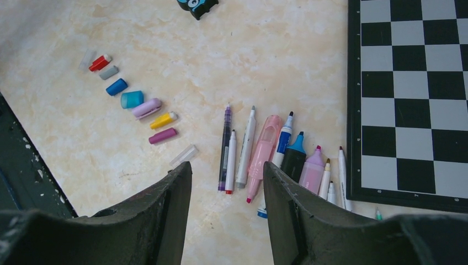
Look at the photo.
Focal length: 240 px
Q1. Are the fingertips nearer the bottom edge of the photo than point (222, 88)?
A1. Yes.

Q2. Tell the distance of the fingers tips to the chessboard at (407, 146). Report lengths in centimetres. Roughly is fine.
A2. 23

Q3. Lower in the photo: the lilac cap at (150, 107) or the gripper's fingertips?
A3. The gripper's fingertips.

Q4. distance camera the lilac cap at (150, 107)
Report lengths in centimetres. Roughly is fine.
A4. 35

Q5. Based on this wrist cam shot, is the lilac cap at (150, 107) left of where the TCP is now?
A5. Yes.

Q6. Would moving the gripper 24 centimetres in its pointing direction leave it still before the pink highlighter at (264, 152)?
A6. No.

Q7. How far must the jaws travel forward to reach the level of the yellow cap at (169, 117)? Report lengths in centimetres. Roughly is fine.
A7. 16

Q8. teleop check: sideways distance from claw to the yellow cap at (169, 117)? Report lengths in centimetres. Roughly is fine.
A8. left by 9

